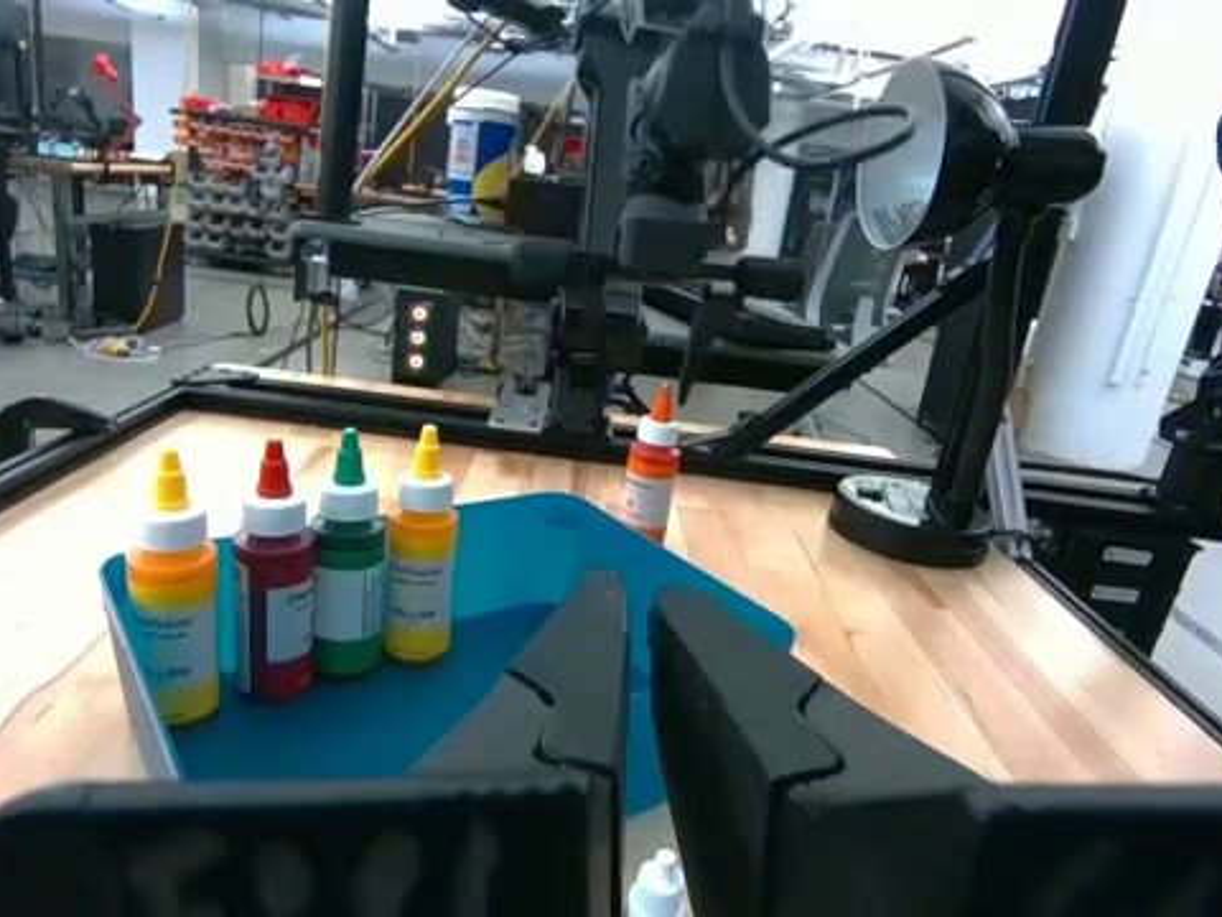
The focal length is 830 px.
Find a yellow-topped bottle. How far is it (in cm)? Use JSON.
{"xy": [426, 518], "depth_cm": 41.3}
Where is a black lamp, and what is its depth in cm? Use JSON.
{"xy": [1014, 156], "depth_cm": 59.1}
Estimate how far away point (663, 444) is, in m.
0.519
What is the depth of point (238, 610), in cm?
39.4
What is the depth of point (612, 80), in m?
0.658
